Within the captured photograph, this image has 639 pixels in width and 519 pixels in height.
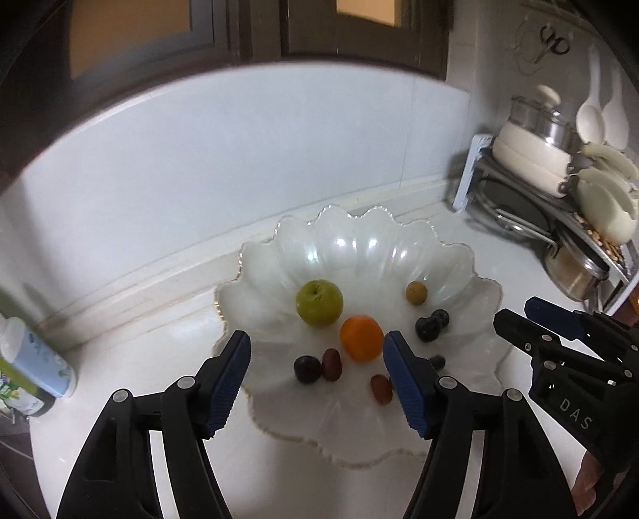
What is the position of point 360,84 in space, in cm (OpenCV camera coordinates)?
(5.3, -23.0, 23.6)

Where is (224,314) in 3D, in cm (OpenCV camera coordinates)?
(-8.1, 3.8, 20.3)

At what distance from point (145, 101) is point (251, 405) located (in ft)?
0.893

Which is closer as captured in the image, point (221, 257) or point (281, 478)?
point (281, 478)

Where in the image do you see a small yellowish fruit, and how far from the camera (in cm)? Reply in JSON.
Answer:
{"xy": [416, 294], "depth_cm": 26.6}

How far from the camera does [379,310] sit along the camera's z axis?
0.274 m

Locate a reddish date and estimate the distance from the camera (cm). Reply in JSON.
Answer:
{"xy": [332, 365], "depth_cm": 21.4}

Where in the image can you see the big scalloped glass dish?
(360, 236)

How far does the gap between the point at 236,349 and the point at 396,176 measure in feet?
1.238

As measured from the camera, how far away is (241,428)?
18.8 cm

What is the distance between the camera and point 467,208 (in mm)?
452

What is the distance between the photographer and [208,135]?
0.201 m

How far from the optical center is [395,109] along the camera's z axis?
283 mm

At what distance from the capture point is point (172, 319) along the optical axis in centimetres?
27.2

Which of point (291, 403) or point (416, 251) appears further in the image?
point (416, 251)

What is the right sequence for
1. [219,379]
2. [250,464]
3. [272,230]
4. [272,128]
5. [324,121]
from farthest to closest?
[272,230] → [324,121] → [272,128] → [250,464] → [219,379]

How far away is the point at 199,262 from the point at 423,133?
398 millimetres

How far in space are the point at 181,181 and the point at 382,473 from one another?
34.4cm

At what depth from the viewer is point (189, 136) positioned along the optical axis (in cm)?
19.2

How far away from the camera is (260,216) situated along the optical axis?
30.1 centimetres

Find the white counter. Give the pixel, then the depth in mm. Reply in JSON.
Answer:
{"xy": [132, 359], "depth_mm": 227}
